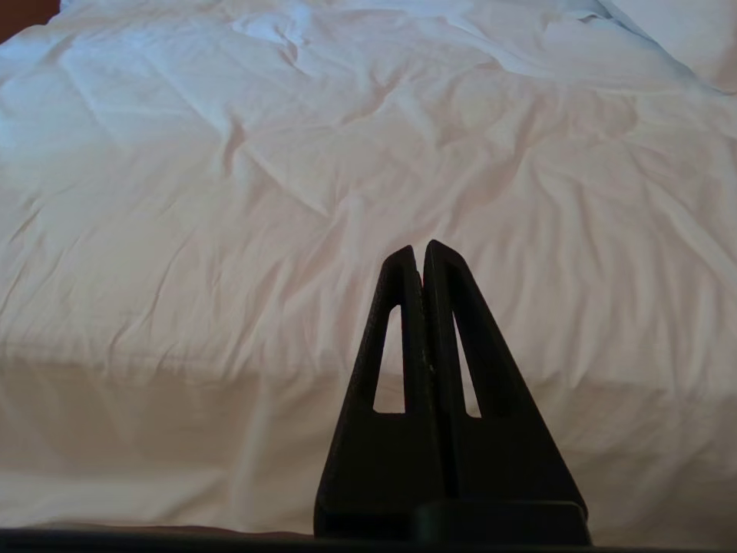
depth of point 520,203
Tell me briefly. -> Maybe 17.3in.
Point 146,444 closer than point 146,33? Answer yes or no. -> Yes.
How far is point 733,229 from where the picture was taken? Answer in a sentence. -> I'd estimate 15.9in.
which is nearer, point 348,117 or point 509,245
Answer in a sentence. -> The closer one is point 509,245.
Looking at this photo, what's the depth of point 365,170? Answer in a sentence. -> It's roughly 19.3in from the lens.
